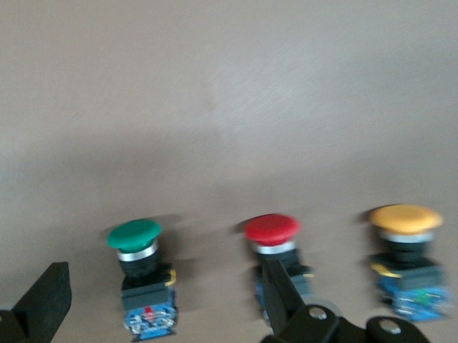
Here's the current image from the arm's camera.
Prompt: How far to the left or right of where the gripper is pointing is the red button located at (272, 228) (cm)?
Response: 7.1cm to the right.

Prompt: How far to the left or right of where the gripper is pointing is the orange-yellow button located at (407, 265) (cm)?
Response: 16.9cm to the right.

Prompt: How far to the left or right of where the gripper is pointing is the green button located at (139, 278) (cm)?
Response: 2.3cm to the left.

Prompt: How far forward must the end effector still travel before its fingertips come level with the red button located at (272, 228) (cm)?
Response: About 6.7cm.

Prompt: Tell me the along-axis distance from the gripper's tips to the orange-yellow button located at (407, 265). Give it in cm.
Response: About 6.6cm.

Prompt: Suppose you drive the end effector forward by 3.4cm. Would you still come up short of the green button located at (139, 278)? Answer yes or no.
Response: Yes.

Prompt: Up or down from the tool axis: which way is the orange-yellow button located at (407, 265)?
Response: Down.

